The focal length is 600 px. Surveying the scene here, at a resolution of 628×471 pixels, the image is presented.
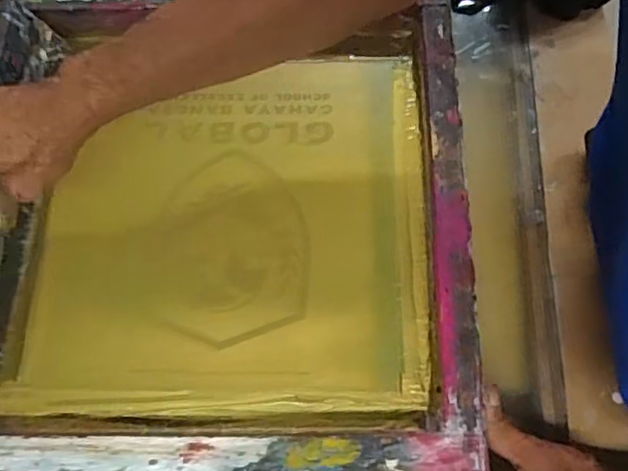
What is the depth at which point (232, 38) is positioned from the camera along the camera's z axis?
38.0cm

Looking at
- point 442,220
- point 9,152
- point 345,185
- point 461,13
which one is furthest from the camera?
point 461,13

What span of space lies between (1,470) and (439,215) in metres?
0.350

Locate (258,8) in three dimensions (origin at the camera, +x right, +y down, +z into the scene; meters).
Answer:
(-0.035, -0.144, 0.367)

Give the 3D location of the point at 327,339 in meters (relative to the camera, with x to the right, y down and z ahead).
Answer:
(0.010, 0.078, 0.469)

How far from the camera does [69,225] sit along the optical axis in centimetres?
50.0

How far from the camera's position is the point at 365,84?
1.729 ft

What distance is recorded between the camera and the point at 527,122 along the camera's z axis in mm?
540

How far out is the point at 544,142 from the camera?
532mm

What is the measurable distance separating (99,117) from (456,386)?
0.301 meters

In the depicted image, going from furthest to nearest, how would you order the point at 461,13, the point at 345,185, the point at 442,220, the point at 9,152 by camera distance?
1. the point at 461,13
2. the point at 345,185
3. the point at 442,220
4. the point at 9,152

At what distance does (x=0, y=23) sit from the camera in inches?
17.67

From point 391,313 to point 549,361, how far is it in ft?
0.431

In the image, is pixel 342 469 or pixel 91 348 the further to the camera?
pixel 91 348

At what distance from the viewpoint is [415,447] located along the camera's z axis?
0.409 metres

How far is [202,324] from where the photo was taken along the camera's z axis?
47.6 centimetres

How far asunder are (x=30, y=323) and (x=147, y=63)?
234mm

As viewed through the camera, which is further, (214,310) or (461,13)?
(461,13)

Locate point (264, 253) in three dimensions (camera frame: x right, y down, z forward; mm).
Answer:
(-40, 13, 492)

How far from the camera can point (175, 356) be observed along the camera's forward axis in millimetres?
468

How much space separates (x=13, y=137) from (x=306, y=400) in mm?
274

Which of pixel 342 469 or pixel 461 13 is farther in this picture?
pixel 461 13

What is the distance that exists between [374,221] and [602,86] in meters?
0.259
